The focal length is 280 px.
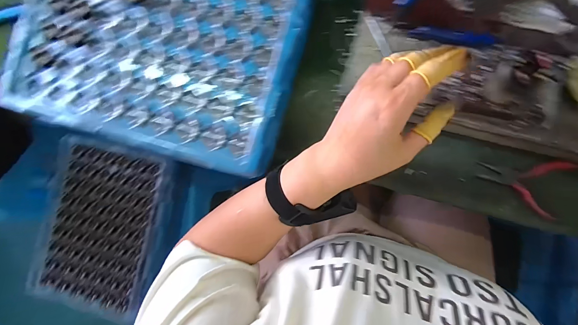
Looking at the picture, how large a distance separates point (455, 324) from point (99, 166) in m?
0.741

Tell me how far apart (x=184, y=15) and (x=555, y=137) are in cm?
45.8

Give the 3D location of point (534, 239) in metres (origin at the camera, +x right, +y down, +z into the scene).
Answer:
(0.562, 0.175, 0.602)

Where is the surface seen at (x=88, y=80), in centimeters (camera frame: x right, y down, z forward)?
(-27.4, -11.2, 40.9)

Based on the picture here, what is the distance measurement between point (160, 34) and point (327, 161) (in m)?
0.305

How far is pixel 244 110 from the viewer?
372 millimetres

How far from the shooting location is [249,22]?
373mm

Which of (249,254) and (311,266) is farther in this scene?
(249,254)

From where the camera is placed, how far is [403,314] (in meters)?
0.240

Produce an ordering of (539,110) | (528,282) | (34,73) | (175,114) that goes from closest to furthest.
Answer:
(539,110) < (175,114) < (34,73) < (528,282)

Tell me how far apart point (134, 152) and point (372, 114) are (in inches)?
22.68

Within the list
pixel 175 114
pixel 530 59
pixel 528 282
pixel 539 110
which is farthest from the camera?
pixel 528 282

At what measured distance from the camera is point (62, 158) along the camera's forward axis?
0.690 metres

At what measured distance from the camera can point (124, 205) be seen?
66.8 cm

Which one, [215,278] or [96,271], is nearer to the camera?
[215,278]

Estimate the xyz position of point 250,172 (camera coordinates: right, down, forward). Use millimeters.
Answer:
(-46, 12, 348)

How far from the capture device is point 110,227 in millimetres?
664

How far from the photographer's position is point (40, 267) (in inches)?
26.85

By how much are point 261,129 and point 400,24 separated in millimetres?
196

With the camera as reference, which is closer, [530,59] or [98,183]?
[530,59]

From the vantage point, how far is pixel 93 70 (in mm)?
403

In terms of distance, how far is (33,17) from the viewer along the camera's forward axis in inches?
16.62

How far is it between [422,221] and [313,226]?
0.674ft
